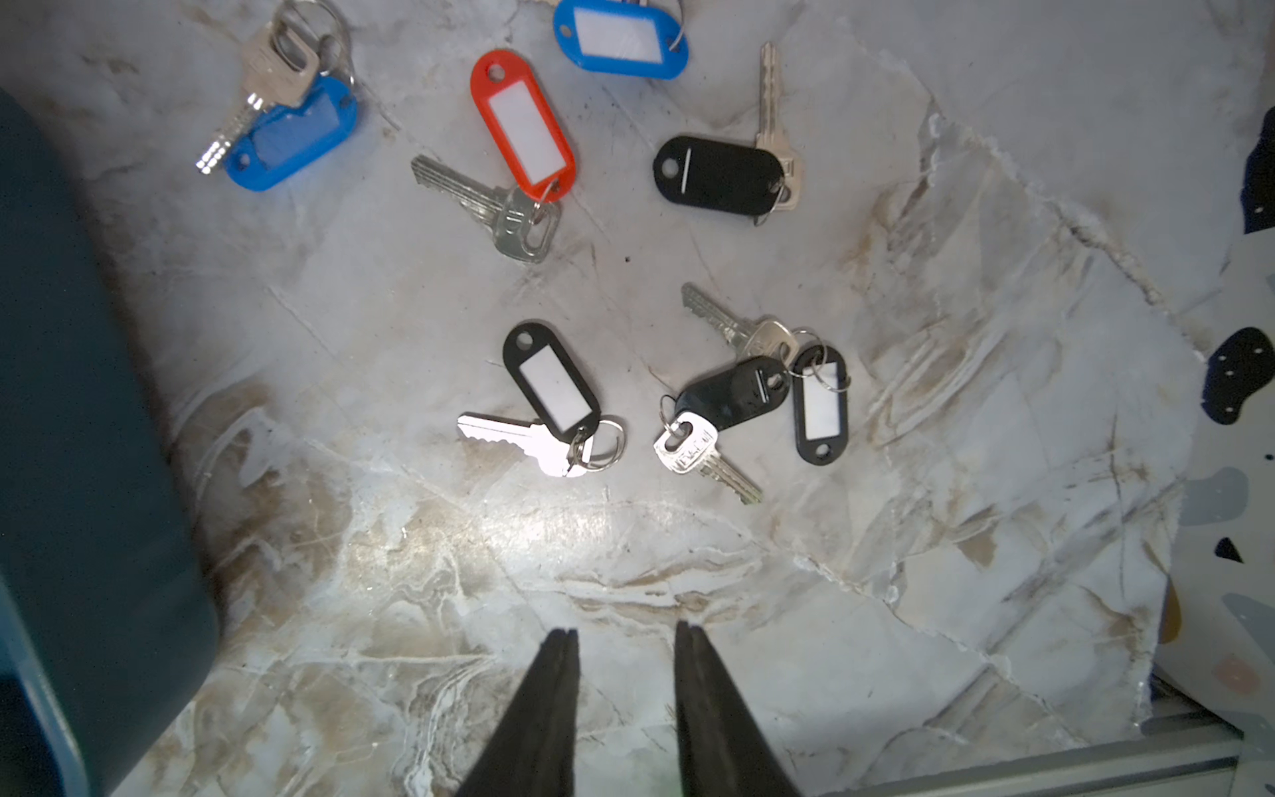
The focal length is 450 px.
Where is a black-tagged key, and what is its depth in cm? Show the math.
Position in the image: (714, 175)
Endpoints: (653, 164), (782, 187)
Apparent size = √((782 - 653)² + (187 - 164)²) = 131 px
Real size ≈ 4.8 cm
Distance = focal length × real size / apparent size = 450 × 4.8 / 131 = 16.5 cm
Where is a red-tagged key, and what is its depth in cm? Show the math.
Position in the image: (511, 103)
Endpoints: (494, 140), (551, 112)
Apparent size = √((551 - 494)² + (140 - 112)²) = 64 px
Real size ≈ 2.2 cm
Distance = focal length × real size / apparent size = 450 × 2.2 / 64 = 15.5 cm
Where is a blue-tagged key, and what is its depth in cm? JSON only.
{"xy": [617, 37], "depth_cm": 14.5}
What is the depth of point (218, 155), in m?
0.148
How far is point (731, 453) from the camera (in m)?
0.189
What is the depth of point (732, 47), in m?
0.160
